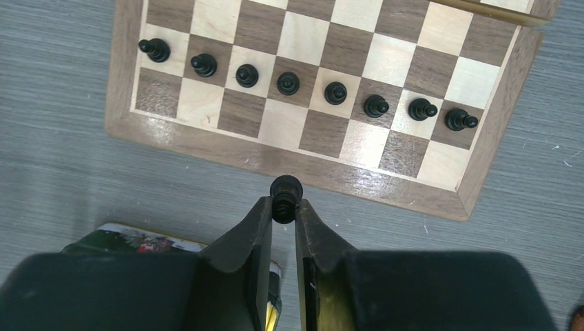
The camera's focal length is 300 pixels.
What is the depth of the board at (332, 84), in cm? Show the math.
Real size ≈ 28.5 cm
Endpoints: (113, 31), (505, 126)
Size in pixels = √((505 - 113)² + (126 - 31)²) = 403 px
Distance = focal length · real size / size in pixels = 300 · 28.5 / 403 = 21.2 cm
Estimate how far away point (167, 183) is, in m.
0.254
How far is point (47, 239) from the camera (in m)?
0.267
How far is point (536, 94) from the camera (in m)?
0.232
